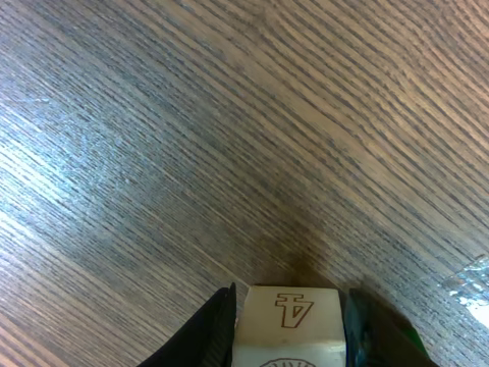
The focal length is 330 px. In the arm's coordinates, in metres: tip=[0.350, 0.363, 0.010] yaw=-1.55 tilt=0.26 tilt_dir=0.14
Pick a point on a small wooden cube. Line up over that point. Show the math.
Small wooden cube: at (289, 334)
Going straight down, the gripper lands at: (289, 303)
Gap right in the image ≈ 0.000 m
Gap up in the image ≈ -0.004 m
Image right, in the arm's axes = (cos(yaw), sin(yaw)) = (cos(-1.55), sin(-1.55)) = (0.021, -1.000)
Image up, in the arm's axes = (-sin(yaw), cos(yaw)) = (1.000, 0.021)
Move = gap right × image right + gap up × image up = 0.000 × (0.021, -1.000) + (-0.004) × (1.000, 0.021) = (-0.004, 0.000) m
Target = tip + move = (0.350, 0.363) + (-0.004, 0.000) = (0.346, 0.363) m
Length of the move = √((-0.004)² + 0.000²) = 0.004 m
Lined up to begin with (within 0.02 m)? 0.004 < 0.02, so yes
